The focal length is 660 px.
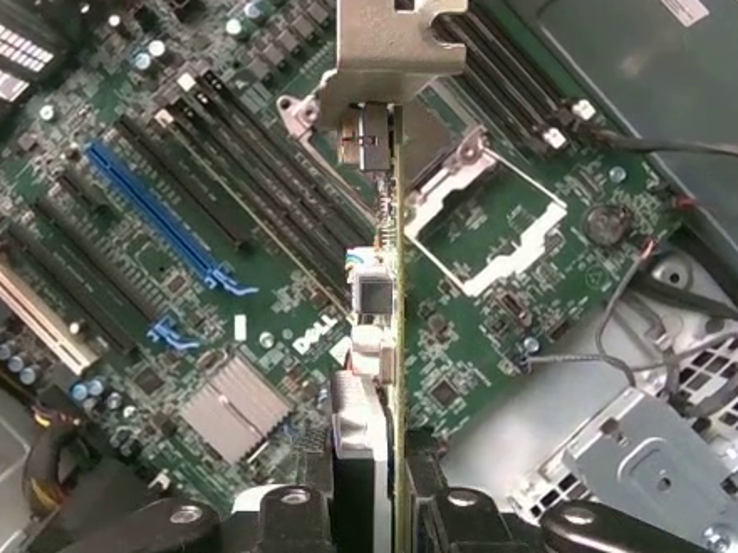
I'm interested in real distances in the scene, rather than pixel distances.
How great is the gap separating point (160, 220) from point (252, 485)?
15.0 cm

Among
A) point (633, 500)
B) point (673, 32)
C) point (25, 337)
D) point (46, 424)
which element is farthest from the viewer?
point (25, 337)

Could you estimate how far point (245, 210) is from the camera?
33.9cm

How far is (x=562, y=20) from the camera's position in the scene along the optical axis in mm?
318

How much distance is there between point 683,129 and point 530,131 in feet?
0.234

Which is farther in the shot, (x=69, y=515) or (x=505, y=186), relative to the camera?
(x=505, y=186)

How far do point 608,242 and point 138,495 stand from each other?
0.271 metres

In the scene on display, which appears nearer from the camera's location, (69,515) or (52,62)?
(69,515)

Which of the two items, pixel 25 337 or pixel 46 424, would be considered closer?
pixel 46 424

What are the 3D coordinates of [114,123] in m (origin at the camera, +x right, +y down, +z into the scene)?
(-0.130, -0.078, 0.326)

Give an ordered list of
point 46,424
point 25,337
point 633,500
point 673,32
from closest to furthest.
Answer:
point 673,32, point 633,500, point 46,424, point 25,337

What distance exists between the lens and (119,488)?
0.310 metres

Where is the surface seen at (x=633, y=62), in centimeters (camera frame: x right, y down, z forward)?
(11.9, -9.6, 30.0)

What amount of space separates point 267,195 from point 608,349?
20.9 centimetres

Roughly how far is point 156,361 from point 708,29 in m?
0.292

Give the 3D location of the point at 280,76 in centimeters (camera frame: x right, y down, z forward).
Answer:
(-4.6, -10.4, 33.7)

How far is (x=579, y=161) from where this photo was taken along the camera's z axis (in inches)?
13.94

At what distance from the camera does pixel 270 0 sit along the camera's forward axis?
0.329 m

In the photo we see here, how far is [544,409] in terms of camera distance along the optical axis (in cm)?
38.2

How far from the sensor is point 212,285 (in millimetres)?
331

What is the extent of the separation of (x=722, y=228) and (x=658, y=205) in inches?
1.33

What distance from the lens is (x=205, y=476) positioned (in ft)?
1.167

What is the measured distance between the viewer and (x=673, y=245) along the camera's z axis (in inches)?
14.86
